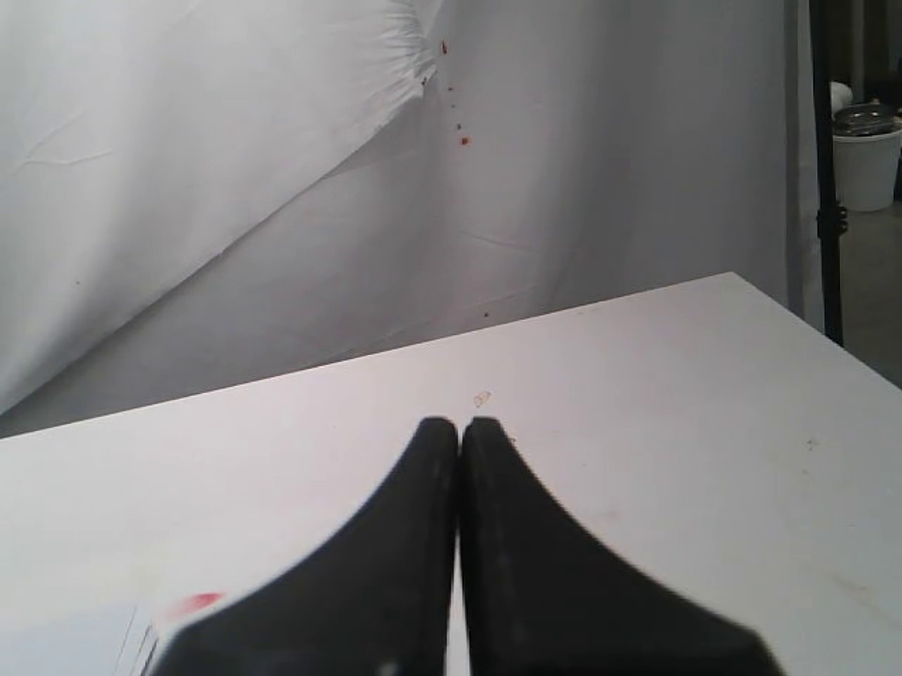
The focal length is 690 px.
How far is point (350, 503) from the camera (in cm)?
47.9
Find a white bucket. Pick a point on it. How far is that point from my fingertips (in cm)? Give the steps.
Where the fingertips would meet: at (459, 504), depth: about 12.0 cm
White bucket: at (866, 161), depth: about 238.4 cm
Ahead = object depth - fingertip depth = 238.4 - 12.0 = 226.4 cm
Right of the fingertips: about 141.0 cm
Down from the fingertips: about -53.9 cm
Distance = sqrt(ahead^2 + right^2 + down^2) = sqrt(226.4^2 + 141.0^2 + (-53.9)^2) = 272.1 cm
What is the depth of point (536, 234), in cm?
98.2
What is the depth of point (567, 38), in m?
0.889
